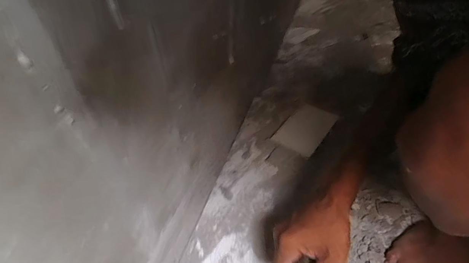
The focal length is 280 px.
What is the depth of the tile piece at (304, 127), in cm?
62.1
